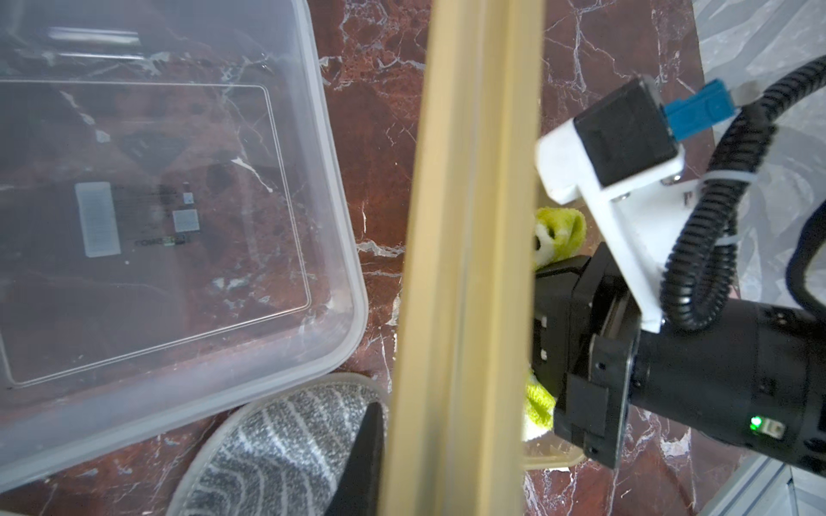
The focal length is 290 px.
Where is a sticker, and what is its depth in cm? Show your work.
Position in the image: (96, 207)
Opposite edges: (92, 182), (103, 256)
Size in pixels = √((103 - 92)² + (256 - 182)²) = 75 px
Actual size ≈ 3.6 cm
Distance from the camera = focal length × actual size / size in pixels = 290 × 3.6 / 75 = 13.9 cm
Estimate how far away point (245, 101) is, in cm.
17.7
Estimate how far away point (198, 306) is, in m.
0.161
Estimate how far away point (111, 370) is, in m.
0.145
